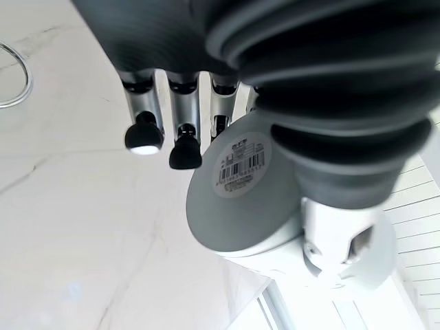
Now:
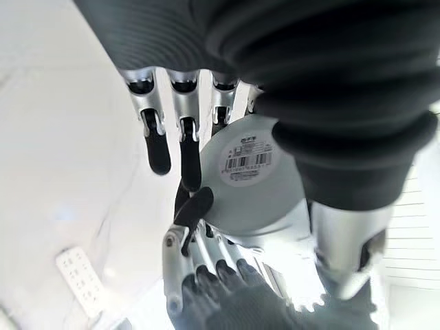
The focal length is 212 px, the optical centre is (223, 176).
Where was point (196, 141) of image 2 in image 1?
moved
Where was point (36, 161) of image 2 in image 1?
[50, 243]
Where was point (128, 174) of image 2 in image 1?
[141, 256]
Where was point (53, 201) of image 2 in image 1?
[56, 288]
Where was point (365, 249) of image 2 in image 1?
on the gripper
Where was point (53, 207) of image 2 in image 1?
[54, 295]
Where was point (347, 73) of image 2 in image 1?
on the gripper
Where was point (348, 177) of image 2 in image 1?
on the gripper
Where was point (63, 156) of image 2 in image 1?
[78, 236]
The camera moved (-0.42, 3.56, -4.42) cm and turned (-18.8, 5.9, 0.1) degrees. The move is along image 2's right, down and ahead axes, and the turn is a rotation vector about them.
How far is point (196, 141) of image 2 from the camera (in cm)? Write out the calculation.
Same point in image 1: it moved, so can't triangulate
Estimated depth ≈ 14.6 cm
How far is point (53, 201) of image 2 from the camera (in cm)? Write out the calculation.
Same point in image 1: (56, 288)
Lens distortion: small
Corrected for the turn = (56, 288) rotated by (18.8, -5.9, -0.1) degrees = (40, 216)
Disparity in y = 216 - 201 = 15 px
Pixels from centre = 216 - 176 = 40 px
Depth = (focal length * move down - pixels from centre * move ahead) / disparity = (212 * 3.56 - 40 * (-4.42)) / 15 = (754.72 - (-176.8)) / 15 = 931.52 / 15 = 62.1 cm
